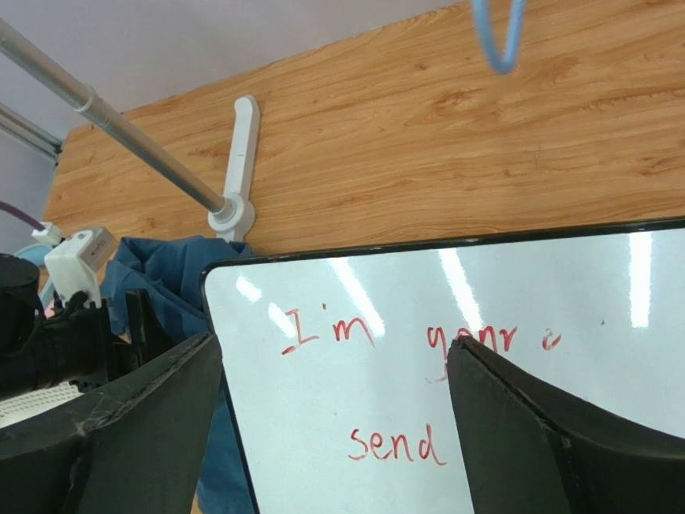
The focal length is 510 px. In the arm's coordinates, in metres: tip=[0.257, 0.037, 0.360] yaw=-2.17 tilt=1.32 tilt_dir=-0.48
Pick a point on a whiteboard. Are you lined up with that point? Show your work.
Whiteboard: at (672, 316)
Where the gripper would land if lowered vertically: (509, 447)
Error right in the picture ≈ 0.116 m
Error up in the picture ≈ 0.045 m
Picture right, in the arm's axes = (cos(yaw), sin(yaw)) = (cos(-2.17), sin(-2.17)) = (-0.564, -0.826)
Picture up, in the arm's axes = (-sin(yaw), cos(yaw)) = (0.826, -0.564)
Move = error right × picture right + error up × picture up = 0.116 × (-0.564, -0.826) + 0.045 × (0.826, -0.564) = (-0.028, -0.121) m
New position = tip + move = (0.257, 0.037) + (-0.028, -0.121) = (0.229, -0.084) m
Distance to move = √((-0.028)² + (-0.121)²) = 0.124 m
Lined up (within 0.02 m)? 0.124 ≥ 0.02, so no
